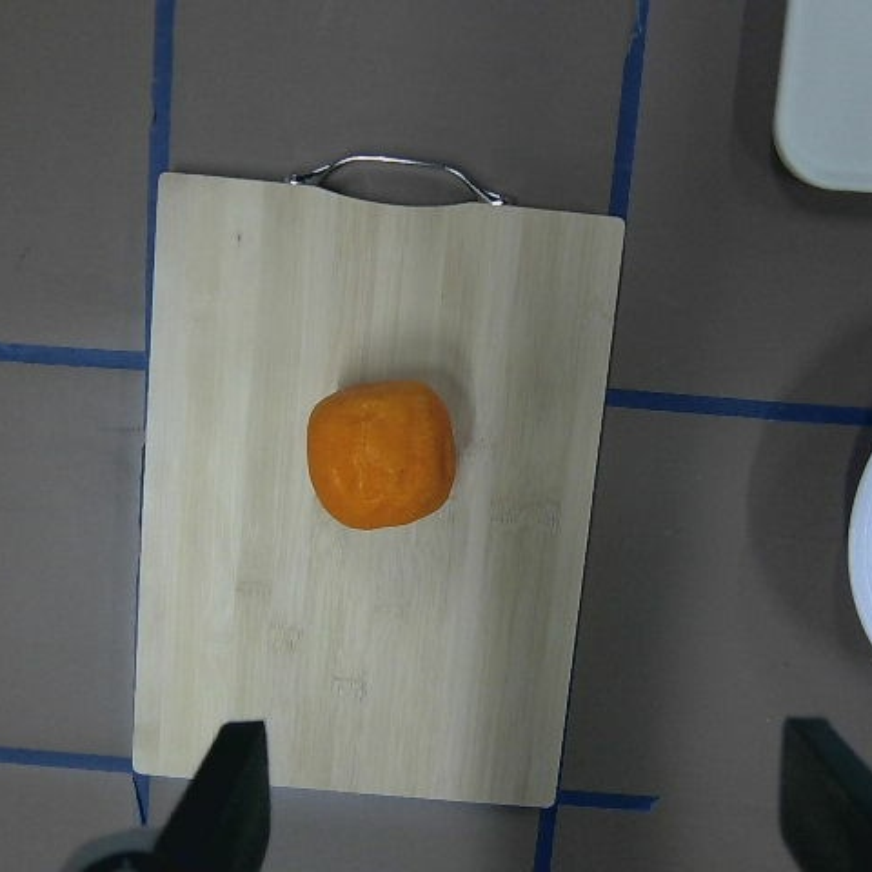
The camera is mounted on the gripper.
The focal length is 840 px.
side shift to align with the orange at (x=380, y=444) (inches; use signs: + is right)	-2
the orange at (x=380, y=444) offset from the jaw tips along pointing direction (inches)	9
